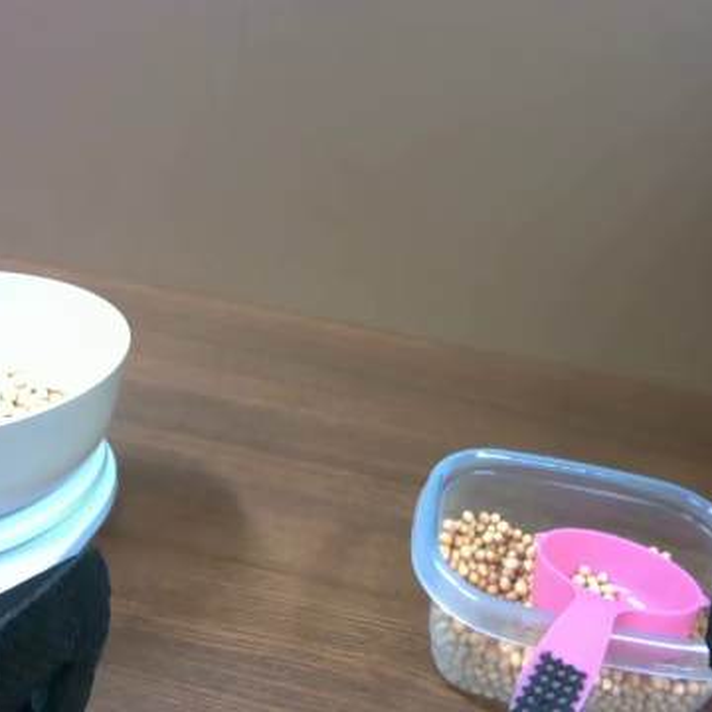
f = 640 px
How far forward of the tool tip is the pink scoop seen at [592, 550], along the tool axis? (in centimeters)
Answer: 18.2 centimeters.
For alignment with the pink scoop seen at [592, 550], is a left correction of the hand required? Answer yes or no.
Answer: No.
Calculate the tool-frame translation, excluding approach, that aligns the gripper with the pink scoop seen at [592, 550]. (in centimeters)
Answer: 8.5 centimeters to the right; 15.3 centimeters down.
